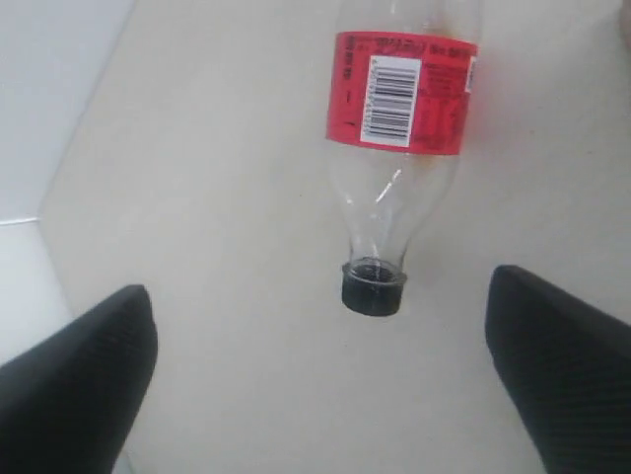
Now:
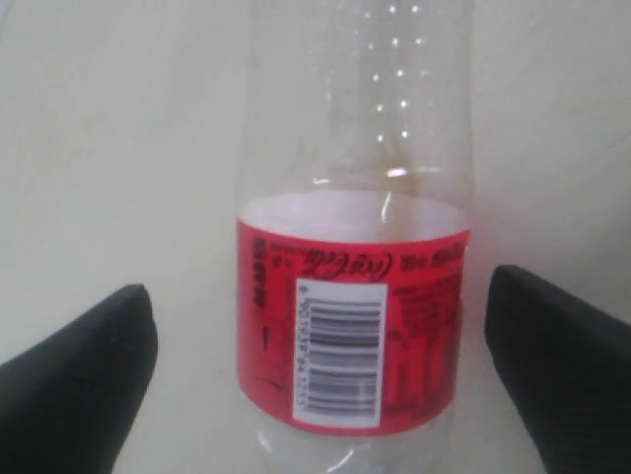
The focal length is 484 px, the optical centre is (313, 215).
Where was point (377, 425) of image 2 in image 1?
[407, 146]
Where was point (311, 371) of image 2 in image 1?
[373, 111]
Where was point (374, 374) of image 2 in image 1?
[408, 114]
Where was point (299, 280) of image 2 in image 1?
[372, 57]
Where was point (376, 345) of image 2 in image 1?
[411, 96]
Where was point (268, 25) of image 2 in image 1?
out of view
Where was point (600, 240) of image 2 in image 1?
[561, 67]
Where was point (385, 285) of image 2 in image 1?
[419, 60]
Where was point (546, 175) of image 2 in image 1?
[533, 28]
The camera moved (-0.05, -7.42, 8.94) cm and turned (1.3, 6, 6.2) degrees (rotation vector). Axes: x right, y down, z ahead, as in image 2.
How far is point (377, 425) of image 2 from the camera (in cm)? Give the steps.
Match in image 1: (407, 146)
Lens distortion: small
Without the rotation = (407, 146) rotated by (-1.3, -6, -6.2) degrees = (348, 151)
Disparity in y = 151 - 425 = -274 px
Pixels from centre = 151 - 215 = -64 px
Depth = (focal length * move down - pixels from centre * move ahead) / disparity = (484 * (-7.42) - (-64) * 8.94) / (-274) = (-3591.28 - (-572.16)) / (-274) = -3019.12 / (-274) = 11.0 cm
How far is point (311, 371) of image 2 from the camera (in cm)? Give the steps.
Match in image 1: (373, 111)
Lens distortion: small
Without the rotation = (373, 111) rotated by (-1.3, -6, -6.2) degrees = (311, 120)
Disparity in y = 120 - 371 = -251 px
Pixels from centre = 120 - 215 = -95 px
Depth = (focal length * move down - pixels from centre * move ahead) / disparity = (484 * (-7.42) - (-95) * 8.94) / (-251) = (-3591.28 - (-849.3)) / (-251) = -2741.98 / (-251) = 10.9 cm
